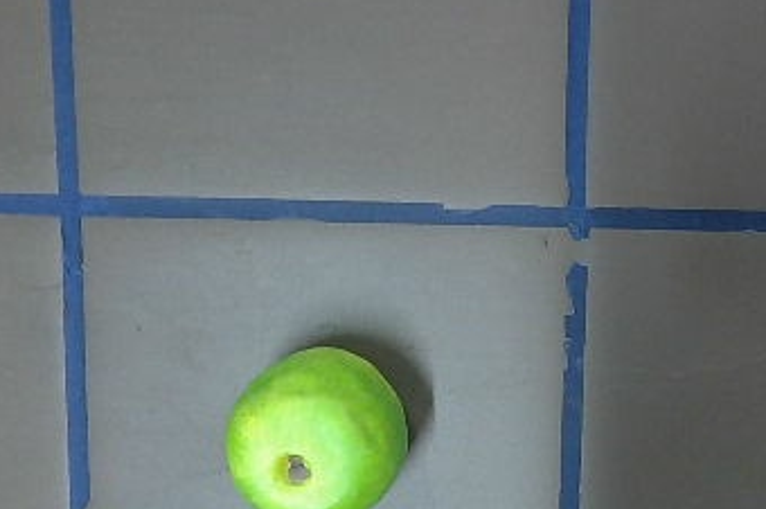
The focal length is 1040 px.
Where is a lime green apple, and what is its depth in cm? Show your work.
Position in the image: (321, 426)
Endpoints: (252, 504), (382, 373)
Apparent size = √((382 - 252)² + (504 - 373)²) = 185 px
Actual size ≈ 8.0 cm
Distance from the camera = focal length · actual size / apparent size = 1040 · 8.0 / 185 = 45.0 cm
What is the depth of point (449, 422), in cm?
50.8
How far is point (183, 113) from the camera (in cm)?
48.6
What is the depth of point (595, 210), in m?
0.491
